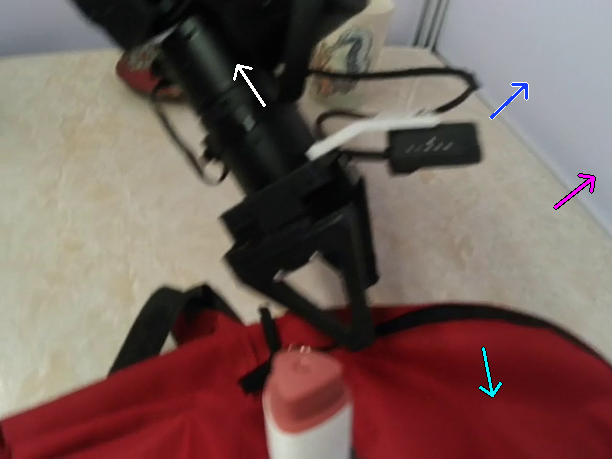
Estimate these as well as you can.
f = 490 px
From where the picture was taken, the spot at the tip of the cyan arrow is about 27.1 centimetres away.
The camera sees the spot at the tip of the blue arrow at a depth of 65.0 centimetres.
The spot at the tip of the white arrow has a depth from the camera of 25.9 centimetres.
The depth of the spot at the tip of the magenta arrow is 56.1 centimetres.
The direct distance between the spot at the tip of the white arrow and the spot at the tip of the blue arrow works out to 54.4 centimetres.
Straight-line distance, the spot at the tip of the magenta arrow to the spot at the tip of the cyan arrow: 42.1 centimetres.
